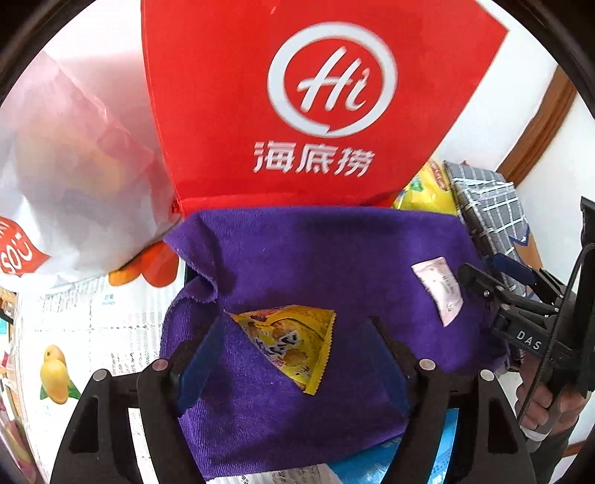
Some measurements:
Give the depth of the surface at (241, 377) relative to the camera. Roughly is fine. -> 16cm
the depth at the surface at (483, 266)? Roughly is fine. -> 22cm
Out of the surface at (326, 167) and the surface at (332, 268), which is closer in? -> the surface at (326, 167)
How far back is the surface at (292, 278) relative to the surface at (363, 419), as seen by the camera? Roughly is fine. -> 6cm
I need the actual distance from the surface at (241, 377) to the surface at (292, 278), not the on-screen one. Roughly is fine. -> 10cm
